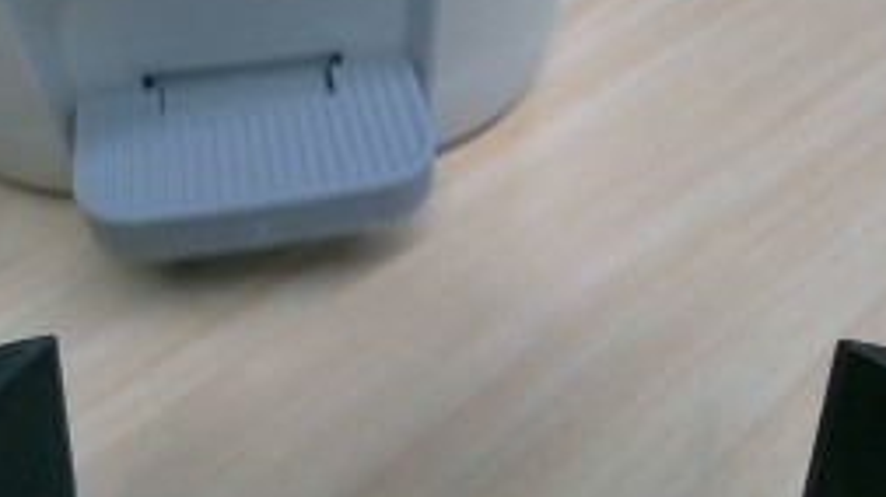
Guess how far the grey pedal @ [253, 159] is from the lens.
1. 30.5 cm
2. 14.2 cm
2
